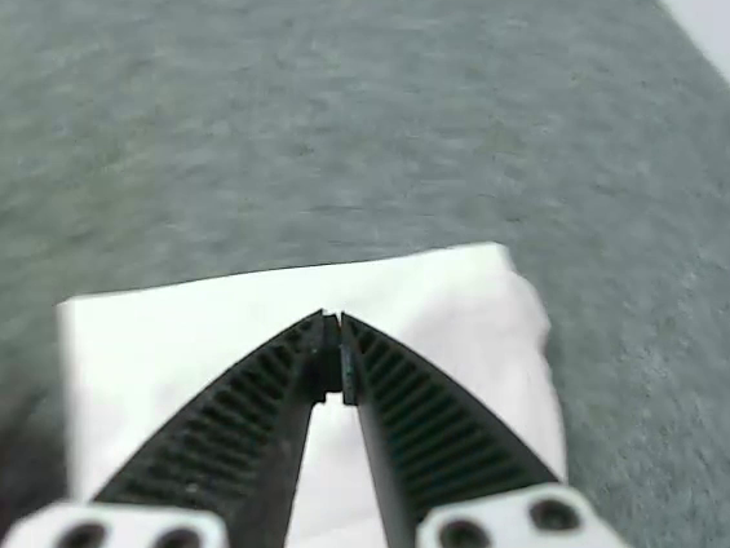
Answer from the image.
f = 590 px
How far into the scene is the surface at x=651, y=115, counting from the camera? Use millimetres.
approximately 341 millimetres
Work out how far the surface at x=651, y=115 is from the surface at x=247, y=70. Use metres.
approximately 0.234 metres
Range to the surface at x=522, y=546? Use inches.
approximately 2.9 inches
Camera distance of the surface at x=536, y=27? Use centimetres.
approximately 36.4 centimetres
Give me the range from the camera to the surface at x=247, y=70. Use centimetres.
approximately 30.7 centimetres
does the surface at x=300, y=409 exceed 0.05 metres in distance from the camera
yes
